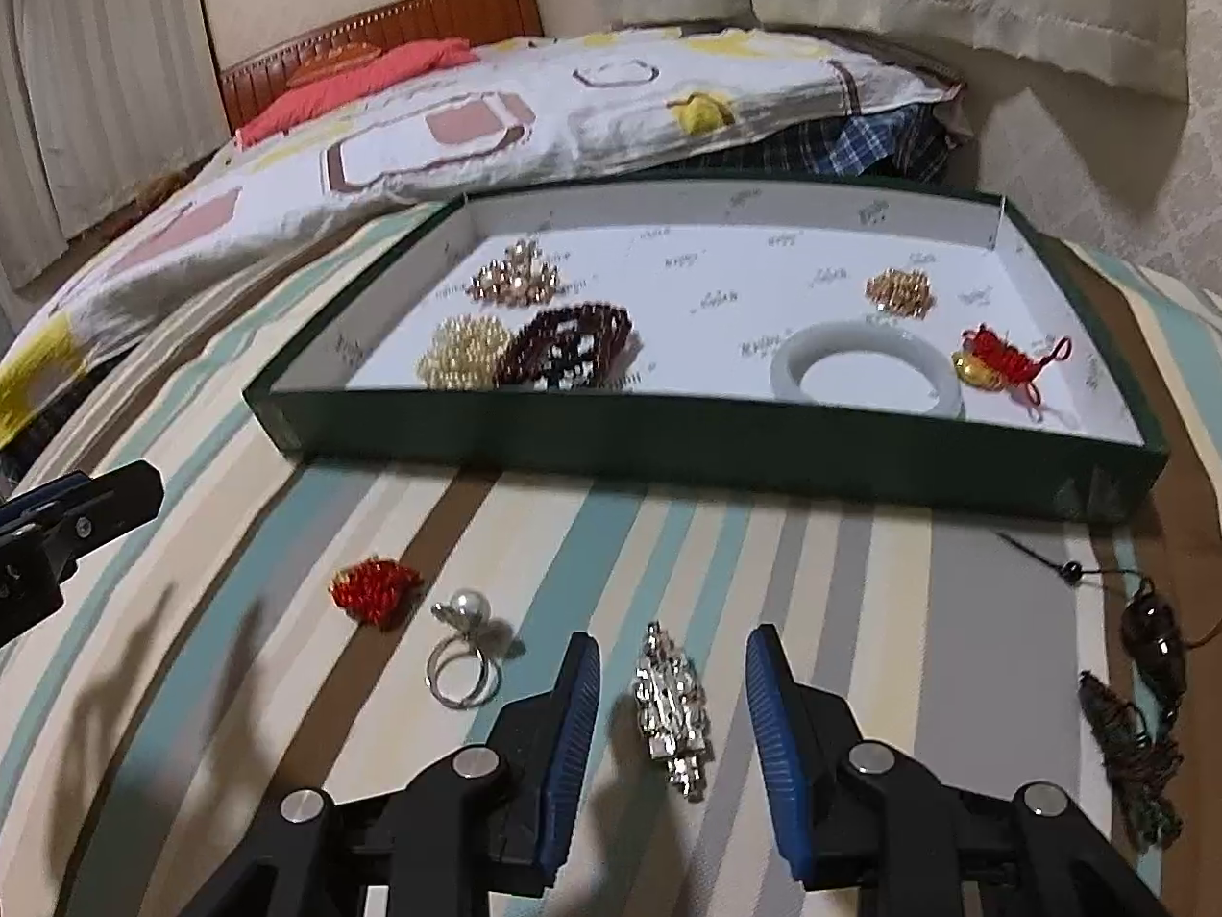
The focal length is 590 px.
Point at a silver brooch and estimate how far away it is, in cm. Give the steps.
Location: (673, 727)
Opposite edges: (637, 717), (705, 706)
Size in pixels = √((705 - 637)² + (717 - 706)²) = 69 px
Real size ≈ 1.6 cm
Distance = focal length × real size / size in pixels = 590 × 1.6 / 69 = 13.7 cm
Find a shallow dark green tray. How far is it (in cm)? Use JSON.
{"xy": [688, 436], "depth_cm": 16.3}
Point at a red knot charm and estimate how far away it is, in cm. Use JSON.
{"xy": [1001, 355], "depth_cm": 19.5}
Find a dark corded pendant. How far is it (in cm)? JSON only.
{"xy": [1154, 634], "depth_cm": 11.6}
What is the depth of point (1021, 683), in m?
0.12
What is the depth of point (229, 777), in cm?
12.2
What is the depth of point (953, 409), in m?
0.19
